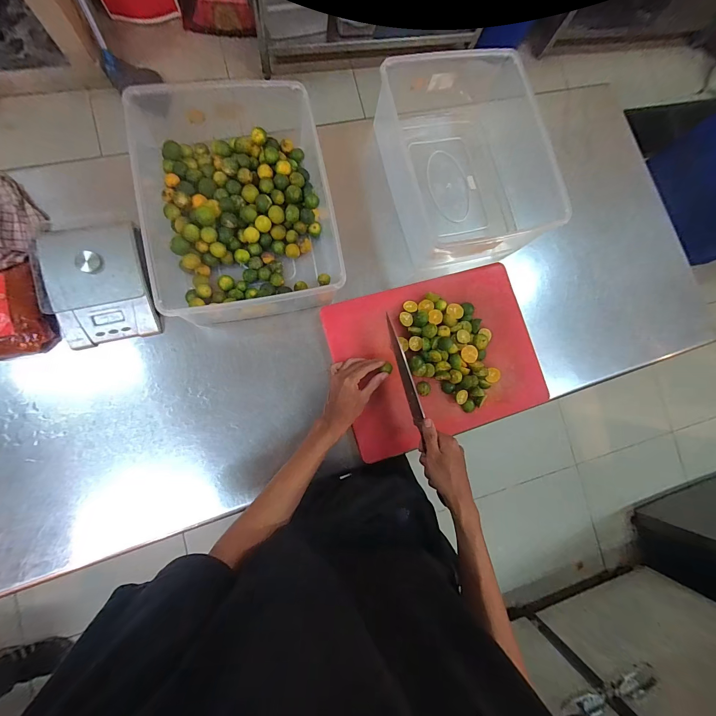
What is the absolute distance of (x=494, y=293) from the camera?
2.149 ft

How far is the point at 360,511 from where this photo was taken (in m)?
0.46

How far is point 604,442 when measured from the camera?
5.184ft

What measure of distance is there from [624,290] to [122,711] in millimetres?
984

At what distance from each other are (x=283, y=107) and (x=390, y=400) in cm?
54.8

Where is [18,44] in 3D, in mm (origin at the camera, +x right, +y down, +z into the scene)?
(-1304, -1205, 1224)

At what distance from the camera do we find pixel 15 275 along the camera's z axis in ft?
1.67

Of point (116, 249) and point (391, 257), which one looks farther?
point (391, 257)

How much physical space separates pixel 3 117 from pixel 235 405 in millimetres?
1777

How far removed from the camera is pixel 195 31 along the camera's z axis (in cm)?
147.4

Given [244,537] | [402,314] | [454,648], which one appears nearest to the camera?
[454,648]

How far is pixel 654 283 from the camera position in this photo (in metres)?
0.73

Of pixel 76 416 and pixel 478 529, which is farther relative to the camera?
pixel 76 416

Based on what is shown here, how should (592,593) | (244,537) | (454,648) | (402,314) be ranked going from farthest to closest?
1. (592,593)
2. (402,314)
3. (244,537)
4. (454,648)

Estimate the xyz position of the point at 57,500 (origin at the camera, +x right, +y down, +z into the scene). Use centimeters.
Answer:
(-48.5, 22.9, 51.4)

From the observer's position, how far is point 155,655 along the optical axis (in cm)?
24.0

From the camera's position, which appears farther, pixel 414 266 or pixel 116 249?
pixel 414 266

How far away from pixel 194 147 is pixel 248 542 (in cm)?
66.8

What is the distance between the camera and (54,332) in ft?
1.73

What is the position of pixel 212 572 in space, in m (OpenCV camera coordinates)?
(-0.158, 0.234, 0.346)

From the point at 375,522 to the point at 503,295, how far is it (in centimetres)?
49.7

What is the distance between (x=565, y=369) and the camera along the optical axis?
2.253 ft

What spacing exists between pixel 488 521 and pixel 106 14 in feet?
8.95
